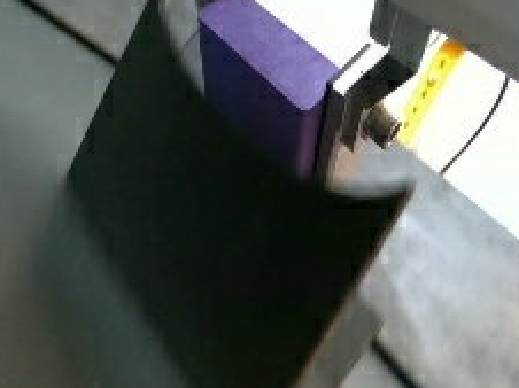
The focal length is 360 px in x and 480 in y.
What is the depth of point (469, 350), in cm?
29.5
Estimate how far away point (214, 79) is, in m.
0.133
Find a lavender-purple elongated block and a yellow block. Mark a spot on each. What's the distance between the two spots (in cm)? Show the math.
Lavender-purple elongated block: pixel (262, 76), depth ≈ 11.3 cm
Yellow block: pixel (446, 58), depth ≈ 48.8 cm
Difference across the image ≈ 28.5 cm
Depth difference = 48.8 - 11.3 = 37.5 cm
Straight-line distance = sqrt(difference across the image^2 + depth difference^2) = sqrt(28.5^2 + 37.5^2) = 47.1 cm
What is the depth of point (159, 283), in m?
0.125
